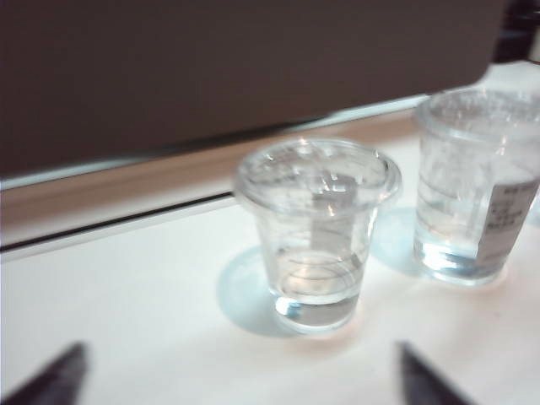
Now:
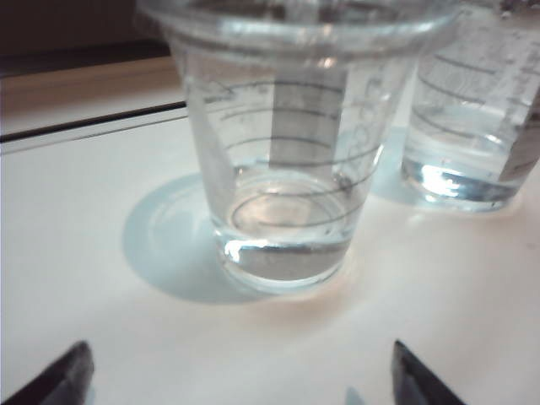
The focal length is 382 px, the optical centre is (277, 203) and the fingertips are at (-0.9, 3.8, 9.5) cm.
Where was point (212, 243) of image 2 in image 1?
[269, 297]
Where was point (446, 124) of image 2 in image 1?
[433, 223]
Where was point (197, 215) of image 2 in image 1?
[262, 276]
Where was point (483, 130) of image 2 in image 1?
[457, 231]
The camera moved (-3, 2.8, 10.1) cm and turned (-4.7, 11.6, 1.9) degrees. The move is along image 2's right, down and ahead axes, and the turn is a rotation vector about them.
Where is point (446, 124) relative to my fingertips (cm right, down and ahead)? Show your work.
Same point in image 1: (433, 223)
Lens distortion: small
With the camera's turn undone = (433, 223) rotated by (4.7, -11.6, -1.9) degrees = (349, 188)
Disparity in x = 349 - 446 = -97 px
Pixels from centre = 349 - 277 = 72 px
Depth = (focal length · move right - pixels from centre · move ahead) / disparity = (382 · (-3) - 72 · 10.1) / (-97) = (-1146 - 727.2) / (-97) = -1873.2 / (-97) = 19.3 cm
Right of the camera = (x - centre x) · depth / focal length = (446 - 277) · 19.3 / 382 = 8.5 cm
Down from the camera = (y - centre y) · depth / focal length = (124 - 203) · 19.3 / 382 = -4.0 cm
From the fingertips = (right, down, depth) - fingertips = (8.5, -4.0, 19.3) - (-0.9, 3.8, 9.5) = (9.4, -7.8, 9.8) cm
Is that point where the fingertips would close? no
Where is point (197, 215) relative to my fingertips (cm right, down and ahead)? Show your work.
Same point in image 1: (262, 276)
Lens distortion: small
With the camera's turn undone = (262, 276) rotated by (4.7, -11.6, -1.9) degrees = (185, 247)
Disparity in y = 247 - 215 = 32 px
Pixels from centre = 247 - 203 = 44 px
Depth = (focal length · move down - pixels from centre · move ahead) / disparity = (382 · 2.8 - 44 · 10.1) / 32 = (1069.6 - 444.4) / 32 = 625.2 / 32 = 19.5 cm
Right of the camera = (x - centre x) · depth / focal length = (197 - 277) · 19.5 / 382 = -4.1 cm
Down from the camera = (y - centre y) · depth / focal length = (215 - 203) · 19.5 / 382 = 0.6 cm
From the fingertips = (right, down, depth) - fingertips = (-4.1, 0.6, 19.5) - (-0.9, 3.8, 9.5) = (-3.2, -3.2, 10.0) cm
Is that point where the fingertips would close? no
